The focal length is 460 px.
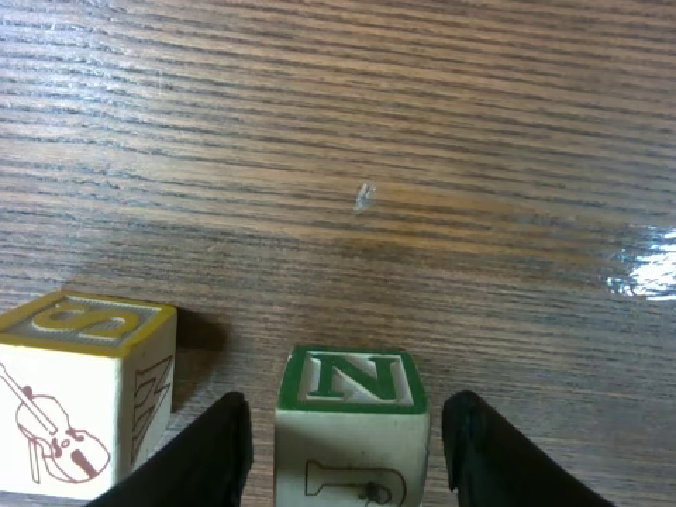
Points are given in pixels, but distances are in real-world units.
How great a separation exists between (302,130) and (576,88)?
2.46 inches

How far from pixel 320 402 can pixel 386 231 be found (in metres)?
0.043

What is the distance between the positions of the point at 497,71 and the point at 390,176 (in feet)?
0.108

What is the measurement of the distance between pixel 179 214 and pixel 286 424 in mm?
55

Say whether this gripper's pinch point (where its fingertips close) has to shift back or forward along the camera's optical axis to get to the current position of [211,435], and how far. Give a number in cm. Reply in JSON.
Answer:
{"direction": "back", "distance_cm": 2.2}

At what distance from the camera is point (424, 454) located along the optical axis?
8.2 cm

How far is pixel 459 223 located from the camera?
0.106 meters

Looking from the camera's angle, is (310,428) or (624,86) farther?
(624,86)

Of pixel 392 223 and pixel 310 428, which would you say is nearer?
pixel 310 428

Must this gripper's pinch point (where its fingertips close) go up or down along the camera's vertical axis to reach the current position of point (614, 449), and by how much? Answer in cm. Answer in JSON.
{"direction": "down", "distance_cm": 1.9}

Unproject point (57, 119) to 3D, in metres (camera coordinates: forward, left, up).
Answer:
(0.103, 0.063, 0.030)

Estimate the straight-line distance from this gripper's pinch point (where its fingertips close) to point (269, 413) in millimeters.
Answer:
30

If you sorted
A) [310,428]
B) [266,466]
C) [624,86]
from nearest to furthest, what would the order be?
1. [310,428]
2. [624,86]
3. [266,466]

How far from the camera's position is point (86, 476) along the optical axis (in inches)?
3.46

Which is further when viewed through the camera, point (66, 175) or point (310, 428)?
point (66, 175)

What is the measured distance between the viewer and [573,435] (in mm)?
117

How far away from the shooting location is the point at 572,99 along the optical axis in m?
0.101

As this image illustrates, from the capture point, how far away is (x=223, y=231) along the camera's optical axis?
108mm

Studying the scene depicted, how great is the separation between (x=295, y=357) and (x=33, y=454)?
0.052 metres

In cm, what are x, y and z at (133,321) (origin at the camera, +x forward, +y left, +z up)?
(9.9, 4.4, -1.5)

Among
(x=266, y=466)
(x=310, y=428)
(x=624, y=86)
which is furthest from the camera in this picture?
(x=266, y=466)

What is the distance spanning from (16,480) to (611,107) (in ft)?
0.480

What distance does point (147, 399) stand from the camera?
0.097 meters

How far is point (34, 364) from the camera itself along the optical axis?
0.271ft

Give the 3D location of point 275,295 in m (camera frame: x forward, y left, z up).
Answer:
(0.111, 0.015, -0.010)

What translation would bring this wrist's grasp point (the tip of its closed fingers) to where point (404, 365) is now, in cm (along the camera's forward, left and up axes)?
(0.4, -1.2, 0.9)

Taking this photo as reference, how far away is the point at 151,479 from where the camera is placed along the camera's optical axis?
6.0 cm
